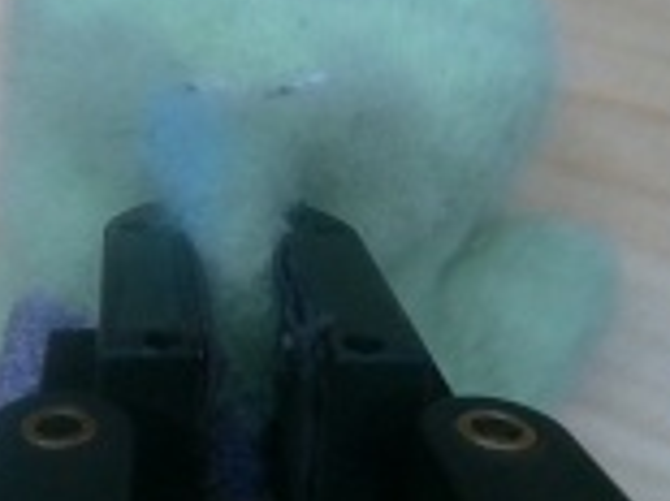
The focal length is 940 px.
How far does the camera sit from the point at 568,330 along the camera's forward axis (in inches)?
4.61

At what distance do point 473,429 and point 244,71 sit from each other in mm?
42

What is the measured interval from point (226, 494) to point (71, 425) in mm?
25

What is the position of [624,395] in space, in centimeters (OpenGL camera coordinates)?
(4.2, -2.2, -15.5)

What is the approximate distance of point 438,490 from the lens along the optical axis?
66 mm

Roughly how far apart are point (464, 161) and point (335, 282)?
2.5 cm

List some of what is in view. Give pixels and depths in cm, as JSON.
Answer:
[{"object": "green glove", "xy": [296, 92], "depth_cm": 9.1}]

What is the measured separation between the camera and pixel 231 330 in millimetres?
89

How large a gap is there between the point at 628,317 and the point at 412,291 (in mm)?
67

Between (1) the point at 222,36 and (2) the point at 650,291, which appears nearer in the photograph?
(1) the point at 222,36

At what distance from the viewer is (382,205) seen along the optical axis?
9.7 centimetres

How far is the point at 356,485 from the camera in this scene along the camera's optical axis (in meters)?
0.07

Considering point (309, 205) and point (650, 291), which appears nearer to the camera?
point (309, 205)

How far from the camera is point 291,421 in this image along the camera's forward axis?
79 mm

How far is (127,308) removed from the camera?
75 mm

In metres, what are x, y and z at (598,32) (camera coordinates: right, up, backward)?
(0.046, 0.039, -0.183)

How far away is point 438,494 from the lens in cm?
6.6

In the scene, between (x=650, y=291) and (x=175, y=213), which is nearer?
(x=175, y=213)
